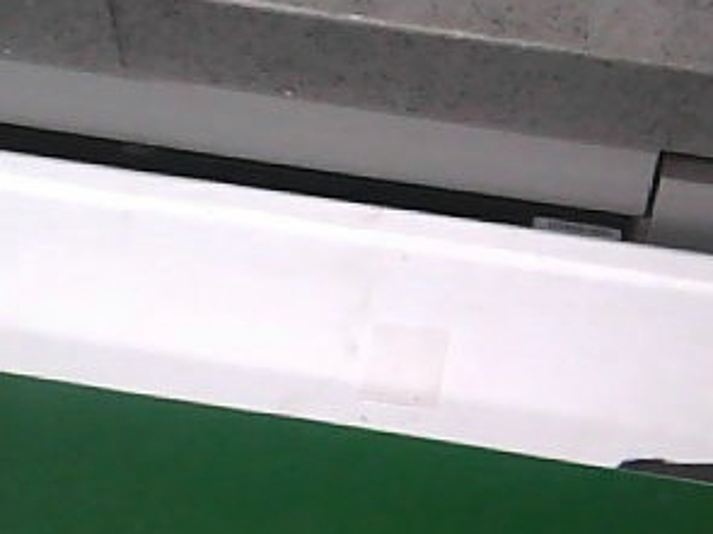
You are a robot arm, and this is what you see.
A string stretched from pixel (x=332, y=382) to pixel (x=267, y=274) would measure 0.07 m.
The distance from the camera to pixel (x=109, y=274) is 0.49 m.
The camera's distance to pixel (x=624, y=337) comes out to 0.46 m.
Relative to the camera, pixel (x=320, y=88) sits at a depth of 0.48 m.
By my estimate, pixel (x=267, y=274) is 0.49 m from the camera.
